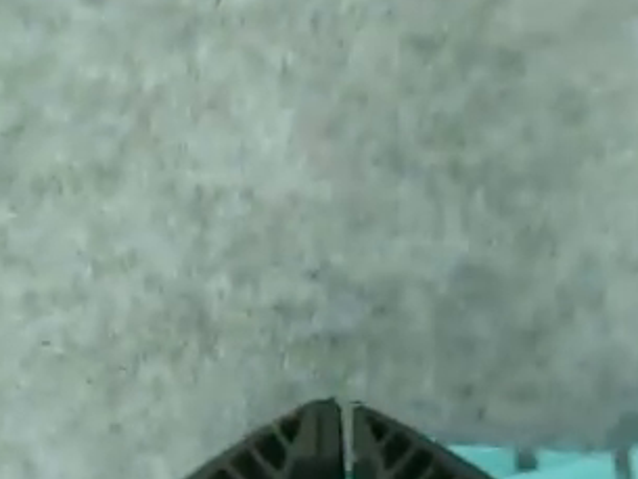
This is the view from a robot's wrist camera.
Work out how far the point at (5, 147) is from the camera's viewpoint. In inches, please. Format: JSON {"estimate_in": 7.5}
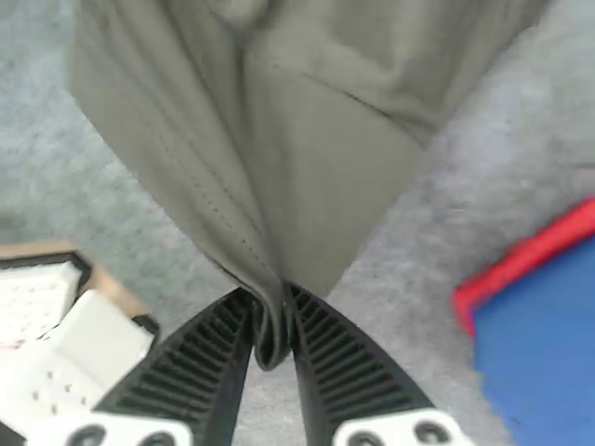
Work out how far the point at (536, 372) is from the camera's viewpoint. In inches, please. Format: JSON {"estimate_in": 7.3}
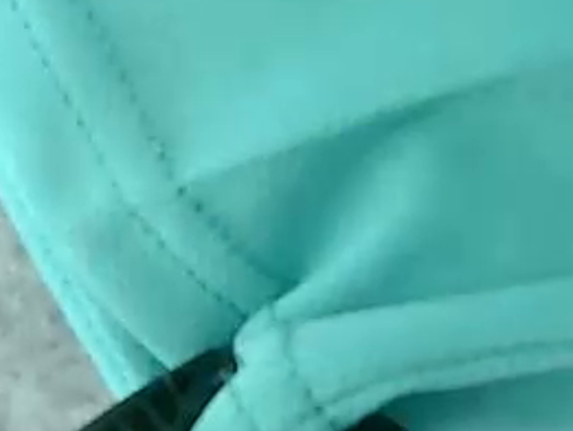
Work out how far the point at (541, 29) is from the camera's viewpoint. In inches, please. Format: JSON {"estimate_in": 4.3}
